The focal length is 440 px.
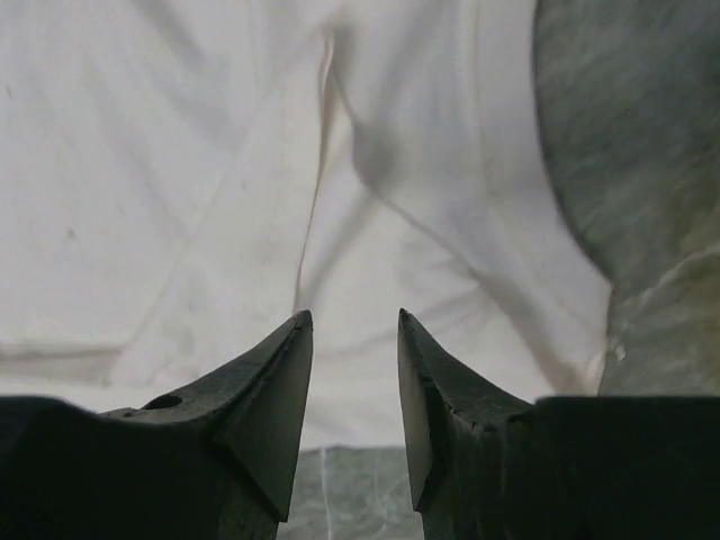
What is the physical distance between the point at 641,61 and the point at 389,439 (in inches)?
8.76

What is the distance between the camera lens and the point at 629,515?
0.029 meters

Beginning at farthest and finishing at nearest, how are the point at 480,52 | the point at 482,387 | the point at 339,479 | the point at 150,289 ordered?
1. the point at 339,479
2. the point at 150,289
3. the point at 480,52
4. the point at 482,387

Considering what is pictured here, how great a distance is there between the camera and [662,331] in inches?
8.12

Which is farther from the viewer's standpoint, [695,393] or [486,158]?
[695,393]

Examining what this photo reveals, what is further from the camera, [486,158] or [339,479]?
[339,479]

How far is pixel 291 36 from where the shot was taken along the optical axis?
0.190 m

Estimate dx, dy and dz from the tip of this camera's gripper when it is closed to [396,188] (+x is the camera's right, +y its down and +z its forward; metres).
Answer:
(0.018, -0.055, 0.056)

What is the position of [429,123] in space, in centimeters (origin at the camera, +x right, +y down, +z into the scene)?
(2.6, -6.3, 19.2)

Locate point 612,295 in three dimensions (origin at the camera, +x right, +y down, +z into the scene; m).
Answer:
(0.113, 0.013, 0.204)

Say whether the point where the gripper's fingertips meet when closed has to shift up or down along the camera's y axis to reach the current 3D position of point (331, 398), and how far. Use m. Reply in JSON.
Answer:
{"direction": "down", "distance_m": 0.058}

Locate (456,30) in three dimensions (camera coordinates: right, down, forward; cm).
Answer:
(3.5, -9.6, 17.8)

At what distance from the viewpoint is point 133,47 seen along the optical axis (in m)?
0.204

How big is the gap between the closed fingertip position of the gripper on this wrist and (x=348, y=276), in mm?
78

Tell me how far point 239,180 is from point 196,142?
1.08 inches

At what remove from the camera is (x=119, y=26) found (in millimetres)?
201

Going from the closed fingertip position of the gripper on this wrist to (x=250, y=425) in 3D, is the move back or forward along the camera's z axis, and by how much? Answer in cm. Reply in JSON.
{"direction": "back", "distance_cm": 7.1}

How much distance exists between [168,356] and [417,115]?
7.94 inches

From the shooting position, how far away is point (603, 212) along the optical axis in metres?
0.192

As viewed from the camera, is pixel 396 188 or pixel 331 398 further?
pixel 331 398

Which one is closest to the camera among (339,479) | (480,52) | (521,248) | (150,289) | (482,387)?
(482,387)

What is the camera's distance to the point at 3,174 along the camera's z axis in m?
0.243

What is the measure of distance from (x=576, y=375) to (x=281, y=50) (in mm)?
209

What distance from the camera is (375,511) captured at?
28.3 centimetres

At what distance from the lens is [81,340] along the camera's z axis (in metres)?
0.277

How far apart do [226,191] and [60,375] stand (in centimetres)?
18.7

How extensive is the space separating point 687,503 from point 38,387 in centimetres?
37.4
